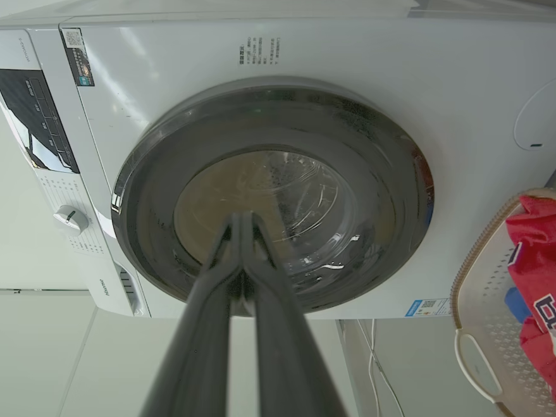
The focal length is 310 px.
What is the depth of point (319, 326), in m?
1.44
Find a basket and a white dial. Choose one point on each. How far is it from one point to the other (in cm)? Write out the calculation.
Basket: pixel (489, 326), depth ≈ 51.2 cm
White dial: pixel (73, 222), depth ≈ 53.4 cm
Offset across the image ≈ 73.0 cm
Depth offset = 53.4 - 51.2 = 2.2 cm
Distance = √(offset across the image² + depth offset²) = √(73.0² + 2.2²) = 73.0 cm
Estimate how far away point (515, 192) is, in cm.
48.6
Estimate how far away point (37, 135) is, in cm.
44.5
